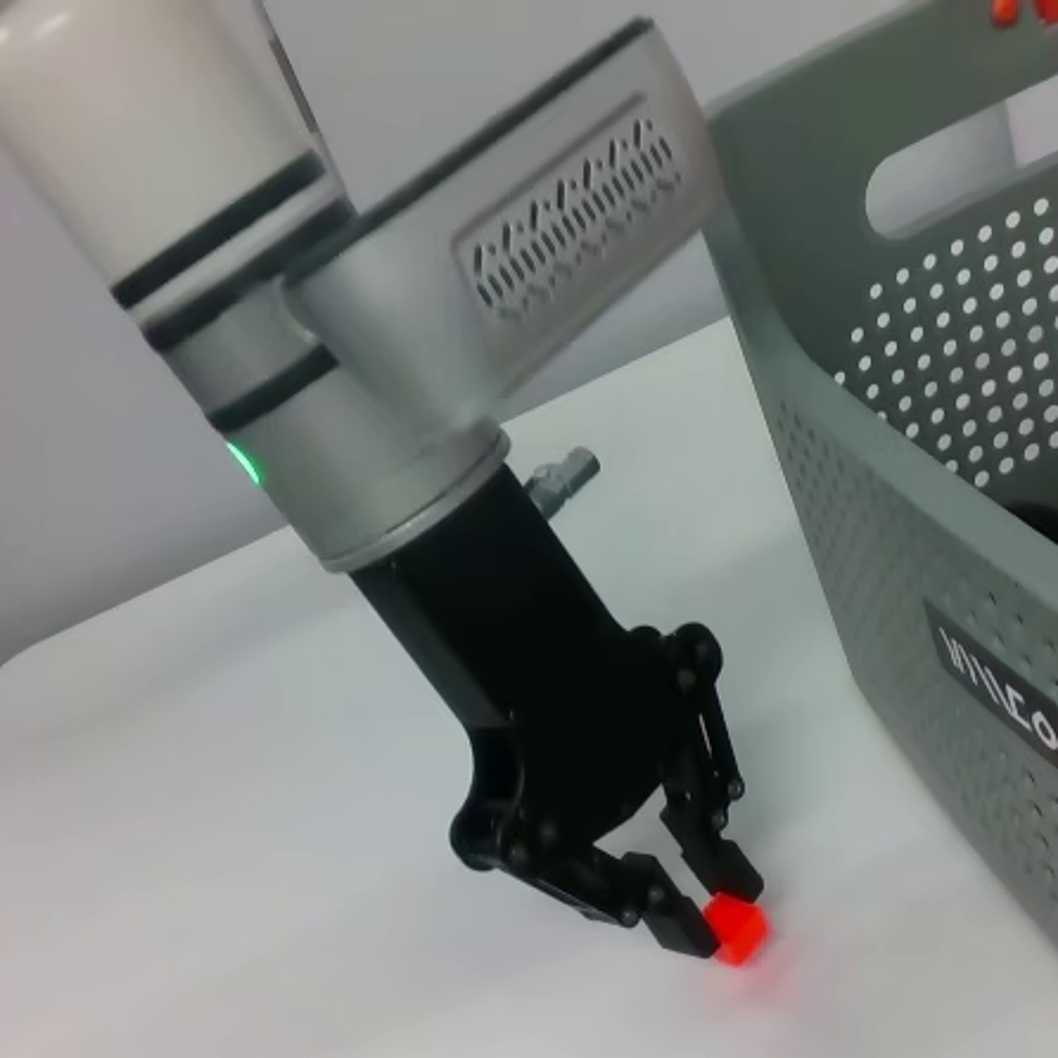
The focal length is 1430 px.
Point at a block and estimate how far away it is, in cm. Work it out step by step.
Location: (738, 928)
Endpoints: (729, 895), (749, 963)
Size in the image = √((749 - 729)² + (963 - 895)²) = 71 px
Actual size ≈ 2.1 cm
Distance = focal length × actual size / size in the image = 1430 × 2.1 / 71 = 42.3 cm
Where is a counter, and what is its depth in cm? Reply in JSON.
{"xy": [243, 952], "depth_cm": 49.2}
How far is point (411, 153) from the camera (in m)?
0.702
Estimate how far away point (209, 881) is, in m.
0.528
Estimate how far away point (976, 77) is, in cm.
43.3
